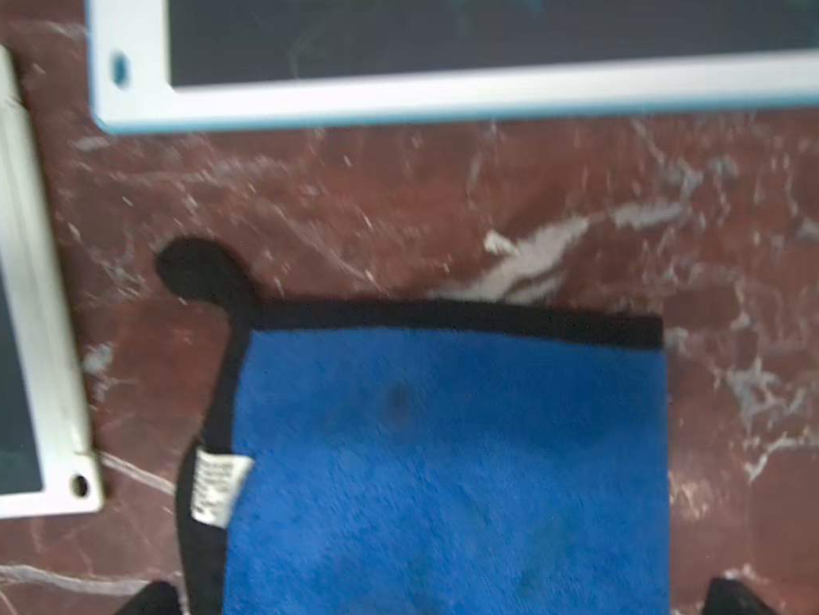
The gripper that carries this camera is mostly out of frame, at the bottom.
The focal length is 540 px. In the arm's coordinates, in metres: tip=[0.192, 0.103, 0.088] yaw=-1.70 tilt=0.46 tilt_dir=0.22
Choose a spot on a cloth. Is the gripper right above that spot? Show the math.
Cloth: pixel (449, 493)
Going straight down, the gripper lands at: (479, 479)
Gap right in the picture ≈ -0.009 m
Gap up in the picture ≈ -0.004 m
Picture right, in the arm's axes = (cos(yaw), sin(yaw)) = (cos(-1.70), sin(-1.70)) = (-0.129, -0.992)
Picture up, in the arm's axes = (-sin(yaw), cos(yaw)) = (0.992, -0.129)
Move = gap right * picture right + gap up * picture up = -0.009 * (-0.129, -0.992) + (-0.004) * (0.992, -0.129) = (-0.003, 0.009) m
Target = tip + move = (0.192, 0.103) + (-0.003, 0.009) = (0.189, 0.112) m
Distance to move = sqrt((-0.003)^2 + 0.009^2) = 0.009 m
Lined up (within 0.02 m)? 0.009 < 0.02, so yes
